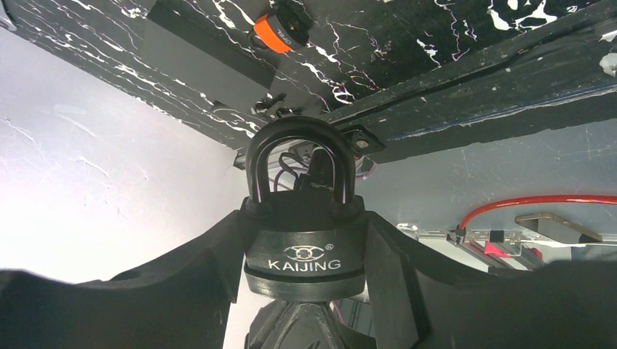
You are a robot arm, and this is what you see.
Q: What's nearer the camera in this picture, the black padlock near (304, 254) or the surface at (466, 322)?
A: the surface at (466, 322)
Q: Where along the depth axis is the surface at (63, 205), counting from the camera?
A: 576 mm
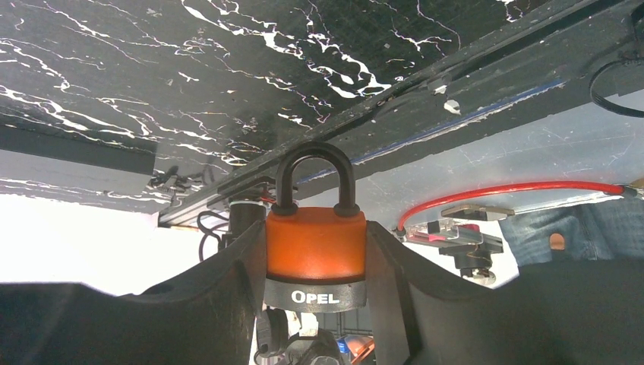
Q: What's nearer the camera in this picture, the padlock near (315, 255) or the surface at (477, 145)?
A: the padlock near (315, 255)
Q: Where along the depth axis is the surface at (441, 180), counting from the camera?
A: 510 mm
